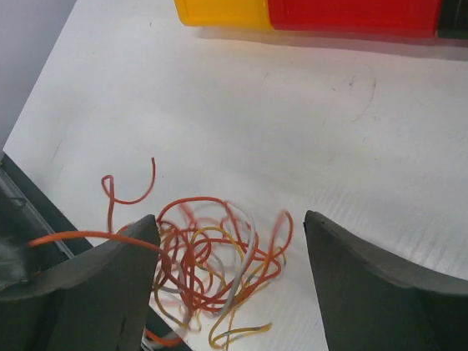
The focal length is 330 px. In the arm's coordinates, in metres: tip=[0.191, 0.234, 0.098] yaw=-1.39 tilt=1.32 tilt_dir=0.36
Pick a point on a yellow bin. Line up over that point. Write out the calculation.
Yellow bin: pixel (207, 2)
Going straight down, the gripper lands at: (311, 248)
Error right in the image ≈ -0.059 m
Error up in the image ≈ 0.222 m
Image right, in the arm's axes = (cos(yaw), sin(yaw)) = (cos(-1.39), sin(-1.39)) = (0.180, -0.984)
Image up, in the arm's axes = (-sin(yaw), cos(yaw)) = (0.984, 0.180)
Move = error right · image right + error up · image up = -0.059 · (0.180, -0.984) + 0.222 · (0.984, 0.180) = (0.208, 0.098) m
Target = tip + move = (0.191, 0.234) + (0.208, 0.098) = (0.399, 0.332) m
Length of the move = √(0.208² + 0.098²) = 0.230 m
Lined up before the move (within 0.02 m)? 0.230 ≥ 0.02, so no
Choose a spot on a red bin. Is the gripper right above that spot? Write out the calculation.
Red bin: pixel (378, 6)
Going straight down, the gripper lands at: (311, 248)
Error right in the image ≈ 0.074 m
Error up in the image ≈ 0.135 m
Image right, in the arm's axes = (cos(yaw), sin(yaw)) = (cos(-1.39), sin(-1.39)) = (0.180, -0.984)
Image up, in the arm's axes = (-sin(yaw), cos(yaw)) = (0.984, 0.180)
Move = error right · image right + error up · image up = 0.074 · (0.180, -0.984) + 0.135 · (0.984, 0.180) = (0.146, -0.049) m
Target = tip + move = (0.191, 0.234) + (0.146, -0.049) = (0.337, 0.185) m
Length of the move = √(0.146² + (-0.049)²) = 0.154 m
Lined up (within 0.02 m)? 0.154 ≥ 0.02, so no
